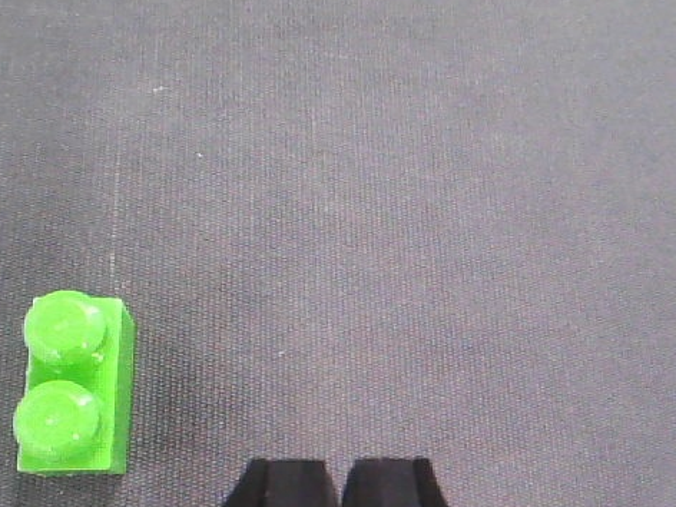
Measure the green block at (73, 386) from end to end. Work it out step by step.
Real size ~ 6.3 cm
Endpoints: (68, 473), (80, 292)
Size in pixels = sqrt((80 - 68)**2 + (473 - 292)**2) = 181 px
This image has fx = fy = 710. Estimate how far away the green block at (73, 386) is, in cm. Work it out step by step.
Depth = focal length * real size / size in pixels = 710 * 6.3 / 181 = 24.7 cm
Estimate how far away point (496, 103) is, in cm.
35.0
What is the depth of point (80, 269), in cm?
30.4
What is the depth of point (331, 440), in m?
0.29
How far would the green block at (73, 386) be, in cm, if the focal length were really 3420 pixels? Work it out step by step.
Depth = focal length * real size / size in pixels = 3420 * 6.3 / 181 = 119.0 cm
